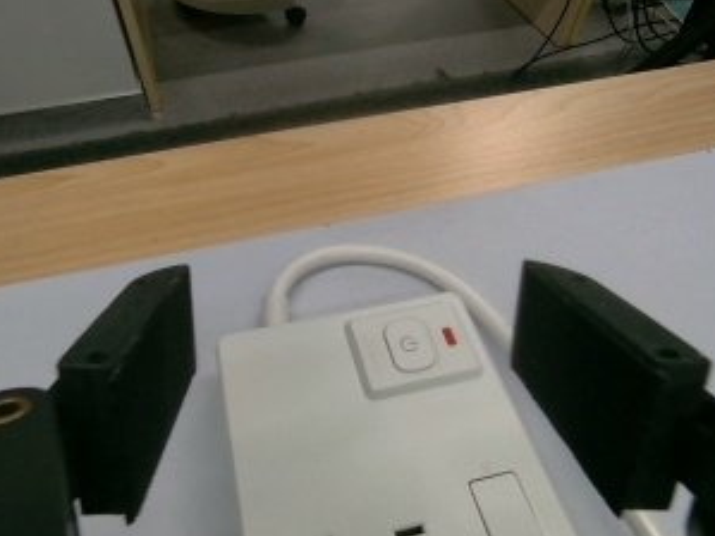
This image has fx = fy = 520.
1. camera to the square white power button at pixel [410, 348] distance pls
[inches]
about 7 in
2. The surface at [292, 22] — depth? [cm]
about 156 cm
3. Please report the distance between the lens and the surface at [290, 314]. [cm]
about 21 cm
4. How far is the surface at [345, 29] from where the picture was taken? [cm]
about 155 cm
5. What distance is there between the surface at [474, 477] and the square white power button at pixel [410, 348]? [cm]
about 4 cm
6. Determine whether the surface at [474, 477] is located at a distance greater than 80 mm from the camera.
yes
